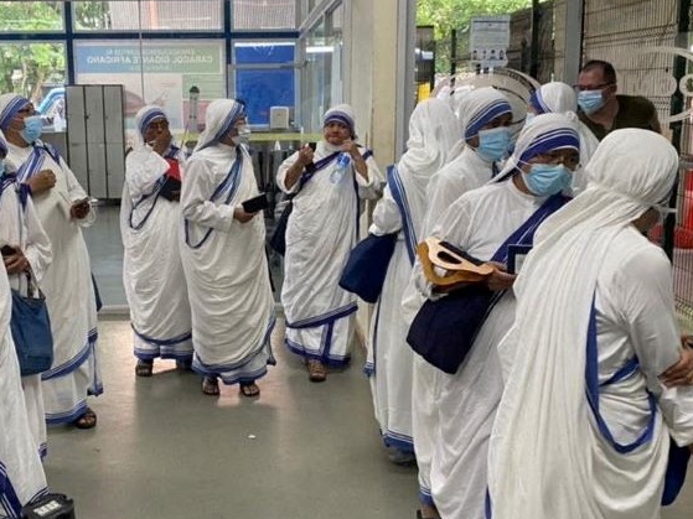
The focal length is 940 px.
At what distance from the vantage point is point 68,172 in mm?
4710

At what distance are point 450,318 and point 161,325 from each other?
303cm

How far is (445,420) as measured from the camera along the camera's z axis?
10.1ft

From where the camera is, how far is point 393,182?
3.96 metres

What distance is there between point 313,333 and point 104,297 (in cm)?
234

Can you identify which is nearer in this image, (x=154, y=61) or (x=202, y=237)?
(x=202, y=237)

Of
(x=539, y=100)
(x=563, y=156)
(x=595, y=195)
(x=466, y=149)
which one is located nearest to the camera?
(x=595, y=195)

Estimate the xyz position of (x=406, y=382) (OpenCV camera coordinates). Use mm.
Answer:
(255, 533, 4081)

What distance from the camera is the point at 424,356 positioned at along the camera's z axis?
2910 millimetres

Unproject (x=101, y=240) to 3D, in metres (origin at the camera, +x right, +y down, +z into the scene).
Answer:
(-2.36, -0.18, 8.89)

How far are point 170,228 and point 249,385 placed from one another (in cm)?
104

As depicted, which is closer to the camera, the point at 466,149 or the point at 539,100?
the point at 466,149

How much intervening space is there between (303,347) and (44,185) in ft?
6.54

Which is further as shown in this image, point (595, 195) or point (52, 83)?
point (52, 83)

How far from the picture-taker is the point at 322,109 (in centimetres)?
723

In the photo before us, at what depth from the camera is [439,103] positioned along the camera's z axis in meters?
4.34

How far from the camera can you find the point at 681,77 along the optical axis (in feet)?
19.3

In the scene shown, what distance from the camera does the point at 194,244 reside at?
524cm

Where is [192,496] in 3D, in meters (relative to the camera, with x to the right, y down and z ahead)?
(-0.64, 0.99, 3.85)

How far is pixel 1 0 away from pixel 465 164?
4.53 metres

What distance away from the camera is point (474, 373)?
2971 millimetres

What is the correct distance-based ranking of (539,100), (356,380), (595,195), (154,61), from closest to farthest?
(595,195), (539,100), (356,380), (154,61)

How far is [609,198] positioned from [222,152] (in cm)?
335
